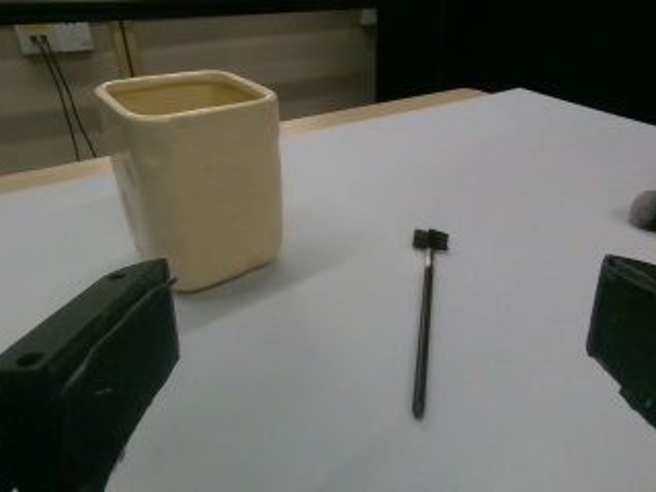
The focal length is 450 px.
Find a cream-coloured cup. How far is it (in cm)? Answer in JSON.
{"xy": [189, 121], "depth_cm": 21.1}
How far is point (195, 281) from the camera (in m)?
0.261
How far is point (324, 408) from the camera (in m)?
0.207
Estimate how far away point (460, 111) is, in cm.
58.4
